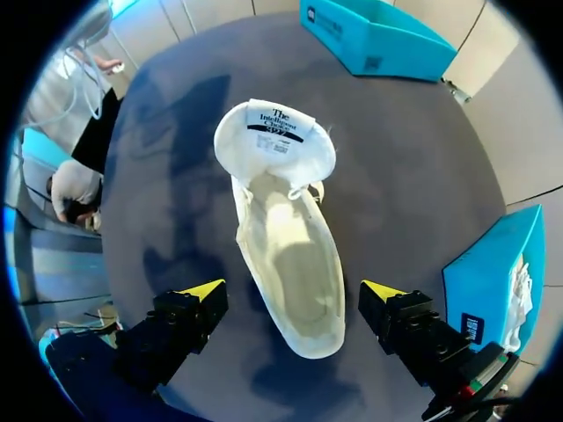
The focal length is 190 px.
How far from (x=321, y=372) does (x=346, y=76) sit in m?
0.537

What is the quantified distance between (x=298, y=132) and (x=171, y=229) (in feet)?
0.841

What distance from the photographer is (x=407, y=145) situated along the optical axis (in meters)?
0.263

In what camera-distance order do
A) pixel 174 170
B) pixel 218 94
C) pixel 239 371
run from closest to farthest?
pixel 239 371
pixel 174 170
pixel 218 94

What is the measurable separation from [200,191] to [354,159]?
237 mm

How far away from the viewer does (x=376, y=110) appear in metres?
0.275

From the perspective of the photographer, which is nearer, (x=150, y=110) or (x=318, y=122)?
(x=318, y=122)

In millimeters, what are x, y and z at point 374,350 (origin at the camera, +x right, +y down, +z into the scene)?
(124, 206, 211)

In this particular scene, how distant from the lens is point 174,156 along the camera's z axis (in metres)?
0.268

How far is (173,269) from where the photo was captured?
23.7 cm

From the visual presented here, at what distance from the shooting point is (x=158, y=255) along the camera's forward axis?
9.46 inches

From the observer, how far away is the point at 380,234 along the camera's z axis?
0.240m

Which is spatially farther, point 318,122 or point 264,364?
point 318,122

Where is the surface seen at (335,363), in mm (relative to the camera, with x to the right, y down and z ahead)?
(63, 222, 209)

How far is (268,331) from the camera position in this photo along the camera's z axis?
221mm

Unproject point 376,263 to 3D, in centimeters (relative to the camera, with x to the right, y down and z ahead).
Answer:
(11.4, 6.5, 23.4)

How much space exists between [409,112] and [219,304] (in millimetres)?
419

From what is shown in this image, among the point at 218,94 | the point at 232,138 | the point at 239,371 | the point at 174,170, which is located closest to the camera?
the point at 232,138

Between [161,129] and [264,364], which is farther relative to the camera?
[161,129]

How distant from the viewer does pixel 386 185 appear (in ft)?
0.823

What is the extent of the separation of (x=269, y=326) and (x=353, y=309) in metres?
0.118

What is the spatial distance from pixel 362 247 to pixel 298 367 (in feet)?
0.670

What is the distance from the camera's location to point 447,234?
23.6 centimetres
